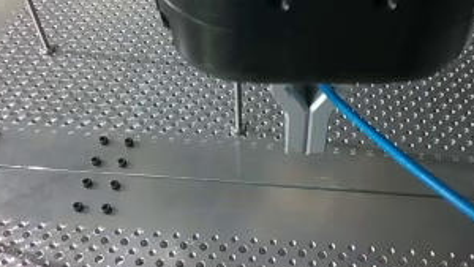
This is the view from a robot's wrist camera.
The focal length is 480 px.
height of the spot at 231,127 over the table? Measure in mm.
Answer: 0
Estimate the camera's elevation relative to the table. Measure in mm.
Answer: 456
